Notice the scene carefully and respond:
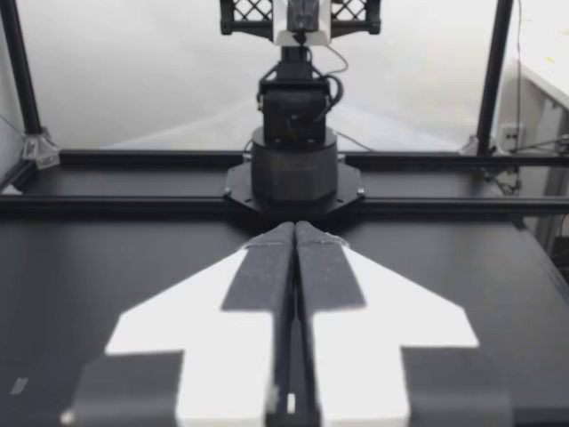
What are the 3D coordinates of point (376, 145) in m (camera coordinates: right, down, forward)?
(0.137, -0.120, 1.049)

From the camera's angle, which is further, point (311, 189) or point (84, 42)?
point (84, 42)

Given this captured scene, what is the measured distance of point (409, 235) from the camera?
0.745 metres

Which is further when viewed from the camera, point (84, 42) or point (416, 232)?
point (84, 42)

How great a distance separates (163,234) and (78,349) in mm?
223

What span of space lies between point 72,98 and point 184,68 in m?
0.211

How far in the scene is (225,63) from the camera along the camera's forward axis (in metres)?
1.015

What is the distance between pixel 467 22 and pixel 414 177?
28.2cm

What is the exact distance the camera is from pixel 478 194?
0.847 m

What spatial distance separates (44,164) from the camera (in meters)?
0.943

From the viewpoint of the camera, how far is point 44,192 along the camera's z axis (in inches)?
33.91

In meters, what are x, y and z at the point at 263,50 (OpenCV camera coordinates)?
(-0.068, -0.283, 1.001)

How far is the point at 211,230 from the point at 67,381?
0.949ft

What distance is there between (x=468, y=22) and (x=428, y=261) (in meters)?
0.468

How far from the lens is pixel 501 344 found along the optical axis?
0.564m

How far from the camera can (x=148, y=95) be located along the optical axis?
1037 mm

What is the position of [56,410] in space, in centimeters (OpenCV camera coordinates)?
(-21.1, 17.2, 48.6)

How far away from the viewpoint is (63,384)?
0.515m

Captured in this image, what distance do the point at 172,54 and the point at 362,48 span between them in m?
0.335

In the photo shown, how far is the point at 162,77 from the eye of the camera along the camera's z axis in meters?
1.021

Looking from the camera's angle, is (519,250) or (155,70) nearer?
(519,250)
